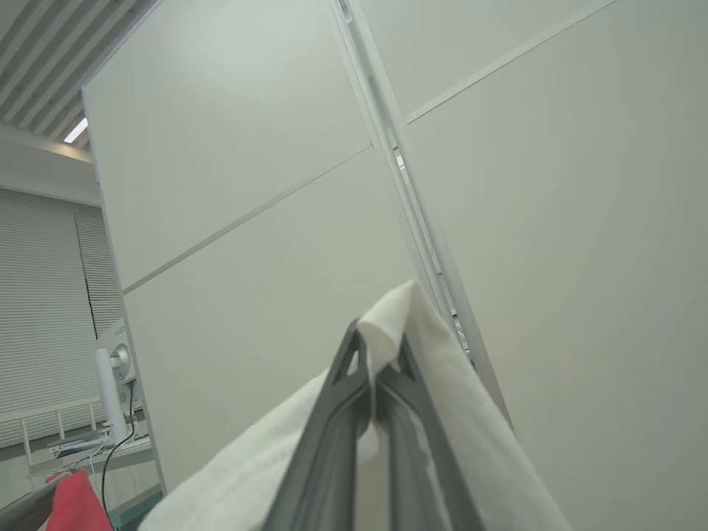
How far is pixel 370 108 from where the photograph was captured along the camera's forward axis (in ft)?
2.586

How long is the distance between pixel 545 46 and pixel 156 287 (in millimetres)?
1157

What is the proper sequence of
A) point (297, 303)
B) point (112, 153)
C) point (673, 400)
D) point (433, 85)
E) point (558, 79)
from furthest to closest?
point (112, 153) → point (297, 303) → point (433, 85) → point (558, 79) → point (673, 400)

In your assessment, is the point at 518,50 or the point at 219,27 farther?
the point at 219,27

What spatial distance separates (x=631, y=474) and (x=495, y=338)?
0.943ft

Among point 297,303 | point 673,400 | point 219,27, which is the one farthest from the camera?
point 219,27

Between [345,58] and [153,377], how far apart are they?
1027mm

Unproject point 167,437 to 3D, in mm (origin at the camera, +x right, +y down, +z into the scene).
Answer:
(-532, 493, 1058)

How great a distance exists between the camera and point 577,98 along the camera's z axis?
0.611 m

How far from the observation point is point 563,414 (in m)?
0.597

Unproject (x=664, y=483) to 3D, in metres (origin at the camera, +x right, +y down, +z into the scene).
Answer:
(0.471, 0.333, 0.517)

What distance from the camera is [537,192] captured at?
2.086 ft

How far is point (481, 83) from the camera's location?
696mm

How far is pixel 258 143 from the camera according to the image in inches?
36.67

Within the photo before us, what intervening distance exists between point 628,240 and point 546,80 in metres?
0.318

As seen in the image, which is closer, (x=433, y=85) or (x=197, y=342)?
(x=433, y=85)

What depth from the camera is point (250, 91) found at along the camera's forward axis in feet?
3.115

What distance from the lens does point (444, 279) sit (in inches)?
28.02

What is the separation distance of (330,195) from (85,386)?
215.0 centimetres

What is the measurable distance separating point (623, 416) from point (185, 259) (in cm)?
107.3

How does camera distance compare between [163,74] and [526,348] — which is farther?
[163,74]

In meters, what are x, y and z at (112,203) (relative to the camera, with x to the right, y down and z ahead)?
(-0.800, -0.204, 1.231)

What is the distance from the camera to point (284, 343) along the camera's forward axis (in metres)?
0.872
